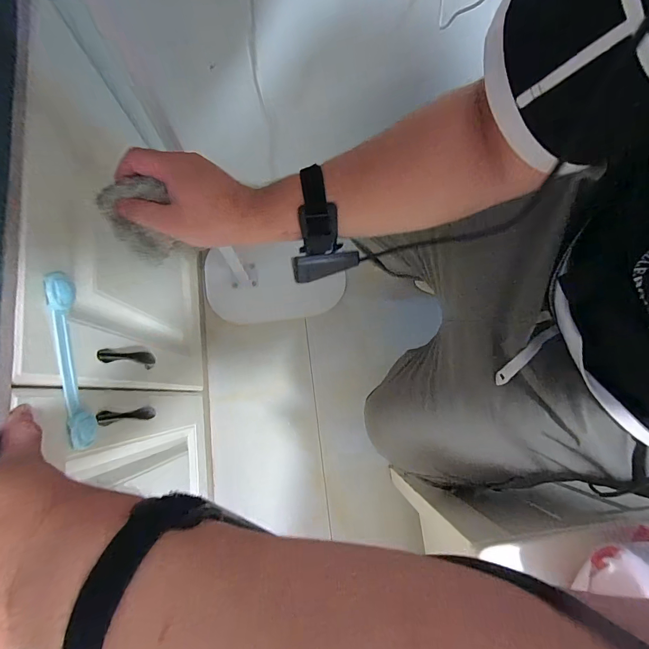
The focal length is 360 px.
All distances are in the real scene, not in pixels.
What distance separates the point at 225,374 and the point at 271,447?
7.78 inches

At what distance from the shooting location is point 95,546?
0.154 meters

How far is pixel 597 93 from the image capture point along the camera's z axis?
0.890 ft

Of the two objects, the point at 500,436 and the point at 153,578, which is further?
the point at 500,436

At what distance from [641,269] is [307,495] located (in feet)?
2.279

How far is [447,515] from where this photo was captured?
1.515 feet

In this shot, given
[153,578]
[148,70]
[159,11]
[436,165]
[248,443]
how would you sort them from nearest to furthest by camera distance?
[153,578] → [436,165] → [159,11] → [148,70] → [248,443]

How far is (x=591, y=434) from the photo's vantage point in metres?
0.405

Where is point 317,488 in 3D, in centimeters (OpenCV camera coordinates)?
(-1.4, 35.4, 76.9)

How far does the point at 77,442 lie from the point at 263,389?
52.4 cm

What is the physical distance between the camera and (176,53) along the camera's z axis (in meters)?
0.456

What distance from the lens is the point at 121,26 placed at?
41.1cm

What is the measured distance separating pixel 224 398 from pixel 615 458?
0.696 m

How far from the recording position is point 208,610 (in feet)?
0.414

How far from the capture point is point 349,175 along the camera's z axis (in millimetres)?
334

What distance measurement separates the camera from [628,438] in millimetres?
407

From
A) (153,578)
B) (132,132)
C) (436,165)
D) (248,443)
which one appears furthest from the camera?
(248,443)

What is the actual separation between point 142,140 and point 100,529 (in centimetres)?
56.8

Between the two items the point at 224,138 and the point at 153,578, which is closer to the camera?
the point at 153,578

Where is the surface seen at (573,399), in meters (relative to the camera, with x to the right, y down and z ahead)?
(0.295, 0.089, 0.421)

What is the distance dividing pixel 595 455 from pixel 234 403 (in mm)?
662

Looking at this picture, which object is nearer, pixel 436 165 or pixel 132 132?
pixel 436 165

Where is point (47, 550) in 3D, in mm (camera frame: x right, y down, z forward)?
(-127, 104, 162)
